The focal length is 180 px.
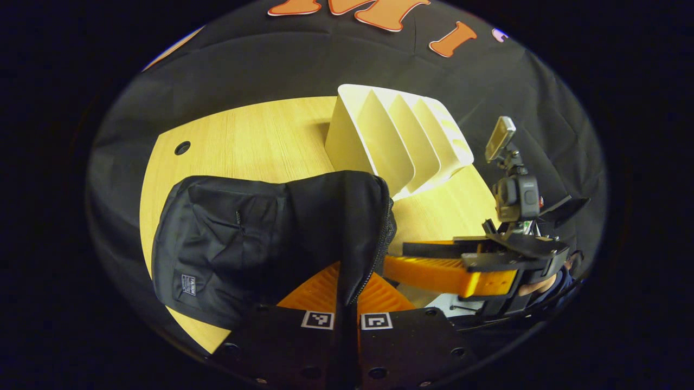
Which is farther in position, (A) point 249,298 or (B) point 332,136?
(B) point 332,136

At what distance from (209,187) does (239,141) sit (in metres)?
0.225

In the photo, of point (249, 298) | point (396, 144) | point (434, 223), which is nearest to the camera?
point (249, 298)

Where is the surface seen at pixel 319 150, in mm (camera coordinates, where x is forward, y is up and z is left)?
(424, 138, 67)

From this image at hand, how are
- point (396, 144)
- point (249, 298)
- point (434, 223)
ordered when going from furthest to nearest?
point (434, 223) > point (396, 144) > point (249, 298)

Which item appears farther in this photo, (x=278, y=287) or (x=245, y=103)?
(x=245, y=103)

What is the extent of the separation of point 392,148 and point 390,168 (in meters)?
0.049

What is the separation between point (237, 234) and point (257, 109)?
446mm

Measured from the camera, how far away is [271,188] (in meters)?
0.260

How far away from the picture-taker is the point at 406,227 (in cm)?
40.0

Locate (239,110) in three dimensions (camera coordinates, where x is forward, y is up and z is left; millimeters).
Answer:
(410, 318, 339)

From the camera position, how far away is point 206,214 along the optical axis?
214mm

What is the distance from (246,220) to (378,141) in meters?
0.308

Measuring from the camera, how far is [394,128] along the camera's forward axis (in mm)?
299

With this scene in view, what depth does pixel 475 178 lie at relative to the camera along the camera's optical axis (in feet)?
1.985

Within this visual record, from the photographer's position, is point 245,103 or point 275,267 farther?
point 245,103

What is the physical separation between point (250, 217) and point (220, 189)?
0.237 feet

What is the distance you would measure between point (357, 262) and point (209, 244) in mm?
245

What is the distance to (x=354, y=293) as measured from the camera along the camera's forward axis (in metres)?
0.087

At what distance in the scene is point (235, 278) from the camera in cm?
20.2

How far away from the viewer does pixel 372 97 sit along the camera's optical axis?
0.313m

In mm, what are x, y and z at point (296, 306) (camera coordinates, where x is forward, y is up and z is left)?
(72, -65, 26)

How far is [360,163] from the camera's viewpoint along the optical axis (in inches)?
11.40
